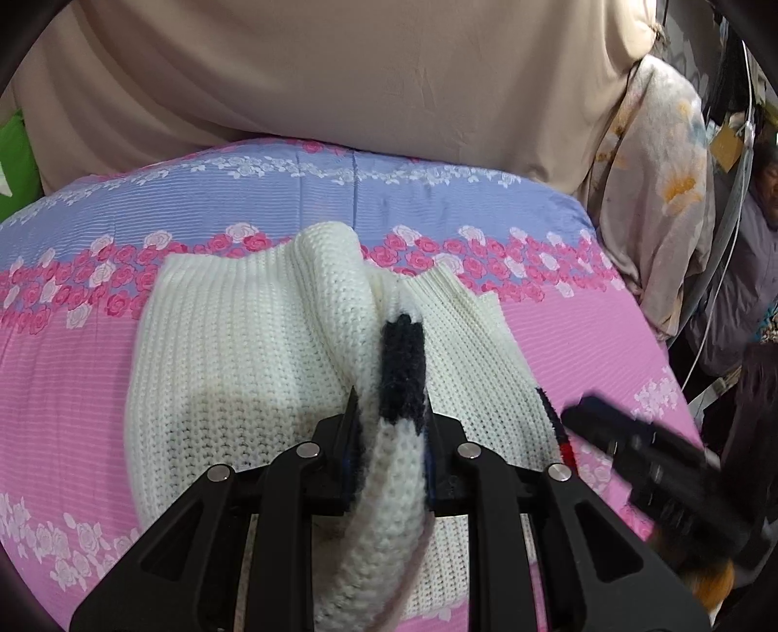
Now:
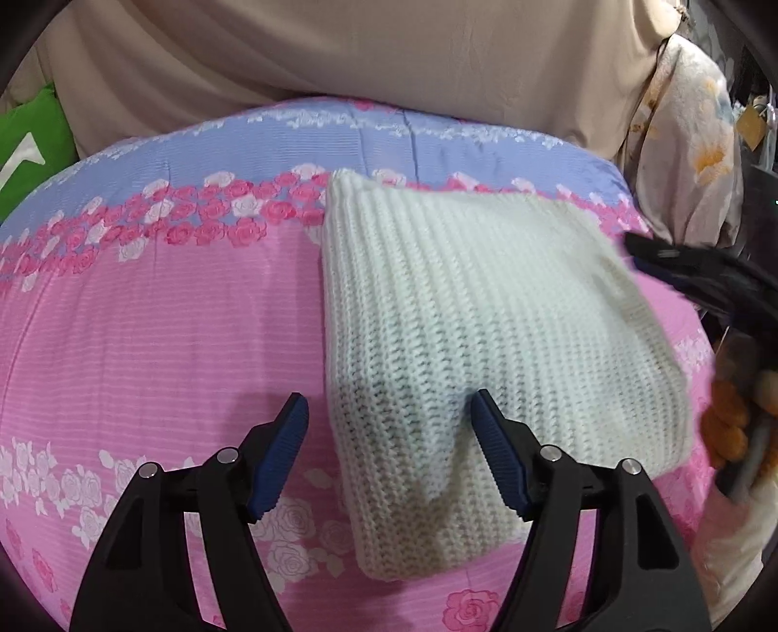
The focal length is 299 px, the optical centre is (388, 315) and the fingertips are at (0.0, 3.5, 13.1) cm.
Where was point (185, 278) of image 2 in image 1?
[121, 355]
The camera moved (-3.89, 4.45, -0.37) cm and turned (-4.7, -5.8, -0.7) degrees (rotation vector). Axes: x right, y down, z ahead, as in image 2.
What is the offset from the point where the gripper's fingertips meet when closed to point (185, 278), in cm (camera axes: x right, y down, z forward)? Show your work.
In image 1: (121, 355)
Lens distortion: too large to triangulate
Depth by eye ~ 19.5 cm
Right of the camera ~ -16.0 cm
Down from the camera ~ -3.0 cm
From the fingertips = (right, down, depth) - fingertips = (-16.0, -3.0, 19.5) - (0.0, 3.5, 13.1) = (-16.0, -6.5, 6.4) cm
Is that point where the fingertips would close? no
